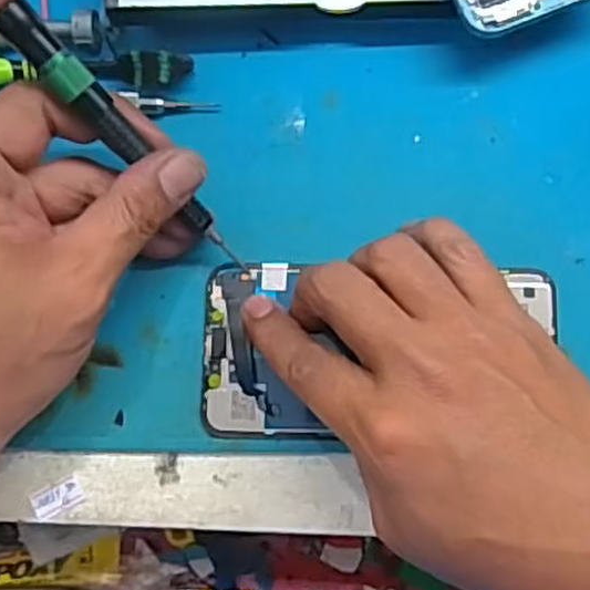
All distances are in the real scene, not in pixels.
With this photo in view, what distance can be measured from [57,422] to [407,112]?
0.20 metres

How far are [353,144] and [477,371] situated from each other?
13.2 centimetres

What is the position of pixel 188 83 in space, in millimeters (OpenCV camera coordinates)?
(-46, -92, 348)

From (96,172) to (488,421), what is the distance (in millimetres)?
180

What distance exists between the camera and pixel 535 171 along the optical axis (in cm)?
34.2

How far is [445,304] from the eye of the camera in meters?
0.28

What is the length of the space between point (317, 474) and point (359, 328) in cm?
8.9

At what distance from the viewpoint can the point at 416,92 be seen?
348mm

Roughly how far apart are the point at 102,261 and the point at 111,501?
10.9 cm

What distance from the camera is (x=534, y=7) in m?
0.32

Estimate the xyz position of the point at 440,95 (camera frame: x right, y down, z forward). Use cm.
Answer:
(6.4, -8.8, 34.8)

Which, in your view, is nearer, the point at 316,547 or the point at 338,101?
the point at 338,101

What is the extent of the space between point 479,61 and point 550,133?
0.147ft

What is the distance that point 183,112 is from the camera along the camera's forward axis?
0.35 m

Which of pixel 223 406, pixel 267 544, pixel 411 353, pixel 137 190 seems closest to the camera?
pixel 411 353

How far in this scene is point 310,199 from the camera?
0.35m

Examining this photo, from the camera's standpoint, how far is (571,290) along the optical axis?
1.098 feet

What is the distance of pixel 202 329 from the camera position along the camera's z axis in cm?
34.0

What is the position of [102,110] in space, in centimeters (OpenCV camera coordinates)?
(-7.1, -6.9, 29.9)

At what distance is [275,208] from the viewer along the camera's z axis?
1.143ft

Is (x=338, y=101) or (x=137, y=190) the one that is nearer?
(x=137, y=190)

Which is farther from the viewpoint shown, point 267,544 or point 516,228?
point 267,544

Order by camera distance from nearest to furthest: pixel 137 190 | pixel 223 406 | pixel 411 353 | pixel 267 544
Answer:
pixel 411 353 < pixel 137 190 < pixel 223 406 < pixel 267 544
